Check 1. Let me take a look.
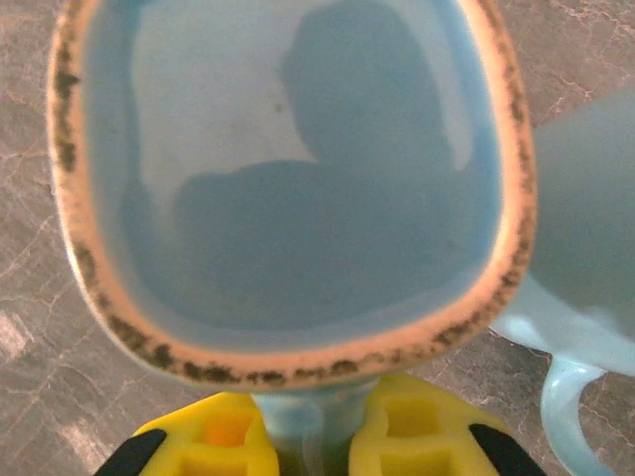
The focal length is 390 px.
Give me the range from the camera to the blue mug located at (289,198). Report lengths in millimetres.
59 mm
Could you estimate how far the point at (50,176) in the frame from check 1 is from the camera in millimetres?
137 mm
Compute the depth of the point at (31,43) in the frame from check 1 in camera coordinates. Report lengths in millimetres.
140 mm
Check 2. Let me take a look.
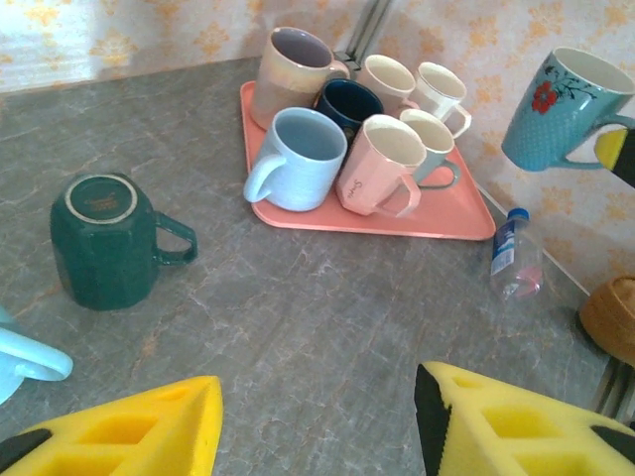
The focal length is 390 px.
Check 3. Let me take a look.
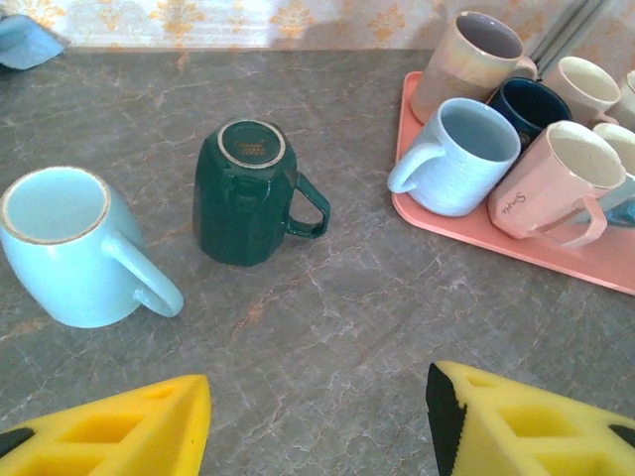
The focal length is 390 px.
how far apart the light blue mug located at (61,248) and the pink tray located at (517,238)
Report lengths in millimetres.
429 mm
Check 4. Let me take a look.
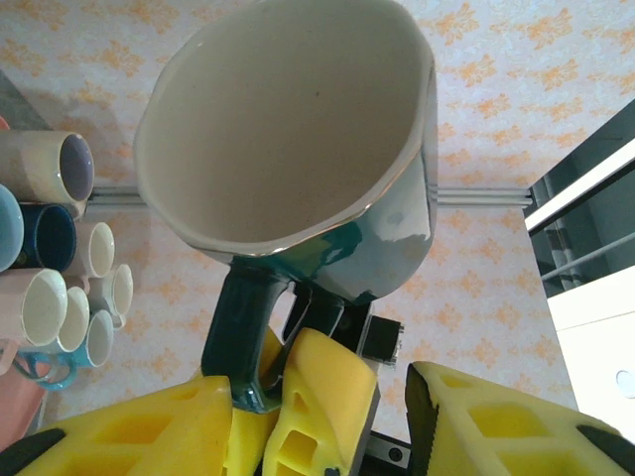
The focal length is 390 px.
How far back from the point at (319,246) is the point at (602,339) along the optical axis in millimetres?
2251 mm
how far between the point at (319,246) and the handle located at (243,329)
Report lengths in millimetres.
30 mm
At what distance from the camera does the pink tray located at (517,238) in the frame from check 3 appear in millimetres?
435 mm
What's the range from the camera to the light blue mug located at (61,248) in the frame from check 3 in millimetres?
214 mm
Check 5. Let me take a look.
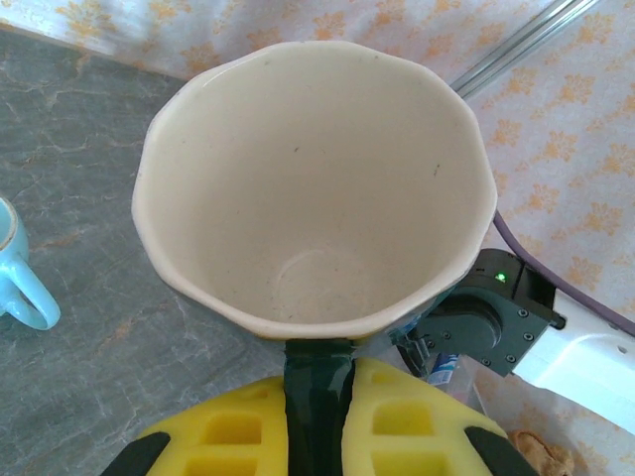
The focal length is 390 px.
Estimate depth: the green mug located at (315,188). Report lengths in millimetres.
138 mm
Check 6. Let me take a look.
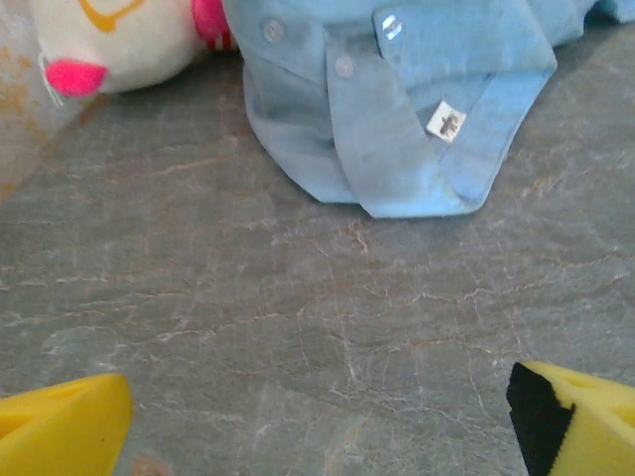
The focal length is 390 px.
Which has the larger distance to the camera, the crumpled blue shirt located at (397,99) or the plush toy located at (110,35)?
the plush toy
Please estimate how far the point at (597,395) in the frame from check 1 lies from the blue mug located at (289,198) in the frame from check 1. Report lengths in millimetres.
159 mm
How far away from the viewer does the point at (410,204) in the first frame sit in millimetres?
59 mm
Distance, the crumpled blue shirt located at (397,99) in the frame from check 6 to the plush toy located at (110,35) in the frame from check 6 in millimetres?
191 mm
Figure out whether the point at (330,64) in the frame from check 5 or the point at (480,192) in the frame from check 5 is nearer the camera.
the point at (480,192) in the frame from check 5
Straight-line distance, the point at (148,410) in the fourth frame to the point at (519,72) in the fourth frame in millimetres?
649 mm
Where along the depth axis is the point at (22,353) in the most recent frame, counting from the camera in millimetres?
181 mm
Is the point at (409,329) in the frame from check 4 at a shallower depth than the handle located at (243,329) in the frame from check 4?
no
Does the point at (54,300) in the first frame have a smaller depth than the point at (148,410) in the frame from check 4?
no
